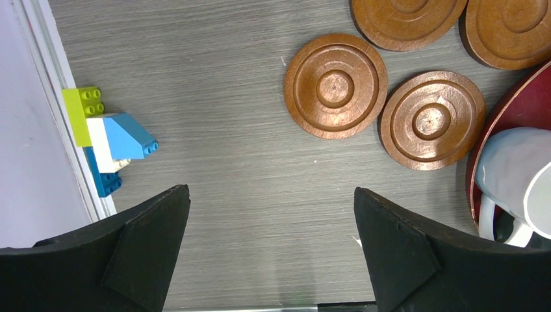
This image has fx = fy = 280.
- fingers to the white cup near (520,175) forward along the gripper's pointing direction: 6.2 centimetres.
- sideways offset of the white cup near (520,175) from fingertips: 21.7 centimetres right.
